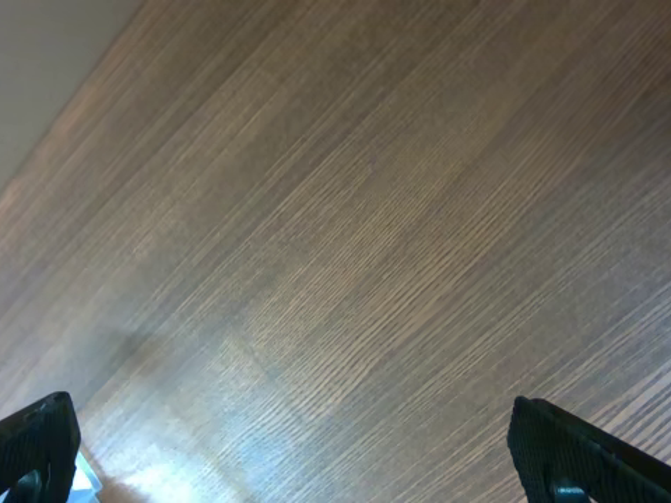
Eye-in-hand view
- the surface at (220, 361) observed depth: 36.5 cm
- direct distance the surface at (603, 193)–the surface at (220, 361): 30.4 cm
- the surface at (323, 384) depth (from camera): 34.0 cm
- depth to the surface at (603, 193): 30.9 cm
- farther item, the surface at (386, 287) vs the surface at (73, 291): the surface at (73, 291)
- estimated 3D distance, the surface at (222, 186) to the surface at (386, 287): 16.5 cm
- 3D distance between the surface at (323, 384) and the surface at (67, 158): 33.8 cm
